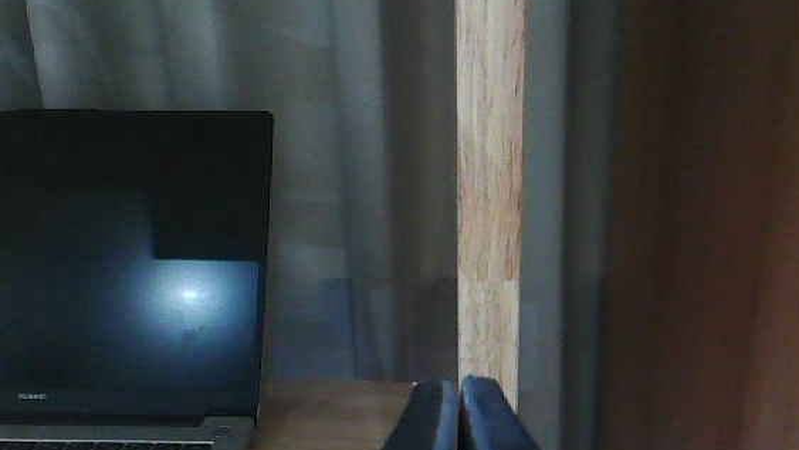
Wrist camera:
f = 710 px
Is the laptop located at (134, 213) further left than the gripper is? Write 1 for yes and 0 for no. 1
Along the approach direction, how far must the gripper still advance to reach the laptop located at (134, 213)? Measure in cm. ~37.2 centimetres
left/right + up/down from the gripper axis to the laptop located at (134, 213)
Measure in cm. left by 21.9 centimetres, down by 8.1 centimetres
